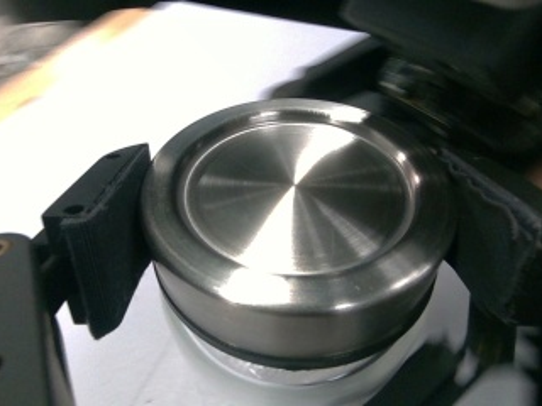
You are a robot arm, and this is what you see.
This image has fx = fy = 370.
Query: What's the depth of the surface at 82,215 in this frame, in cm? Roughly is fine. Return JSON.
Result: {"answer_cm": 7}
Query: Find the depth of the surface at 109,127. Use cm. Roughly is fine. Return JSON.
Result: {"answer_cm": 38}
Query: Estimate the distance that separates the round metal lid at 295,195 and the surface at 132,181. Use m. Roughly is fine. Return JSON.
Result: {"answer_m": 0.04}
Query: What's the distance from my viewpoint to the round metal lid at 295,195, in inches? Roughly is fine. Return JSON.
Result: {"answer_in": 4}
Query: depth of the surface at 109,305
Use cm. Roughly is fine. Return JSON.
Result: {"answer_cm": 8}
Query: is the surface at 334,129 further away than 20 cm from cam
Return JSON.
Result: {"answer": false}
